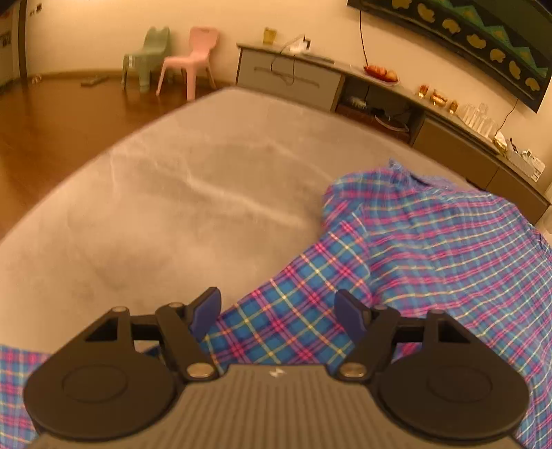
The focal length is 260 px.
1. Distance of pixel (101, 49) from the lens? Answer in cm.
186 cm
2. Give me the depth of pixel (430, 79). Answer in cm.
121 cm
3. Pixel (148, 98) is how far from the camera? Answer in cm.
165 cm
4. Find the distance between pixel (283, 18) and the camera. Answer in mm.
1313 mm
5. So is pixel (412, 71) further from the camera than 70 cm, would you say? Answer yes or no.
Yes
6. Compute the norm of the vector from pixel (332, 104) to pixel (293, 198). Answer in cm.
126 cm
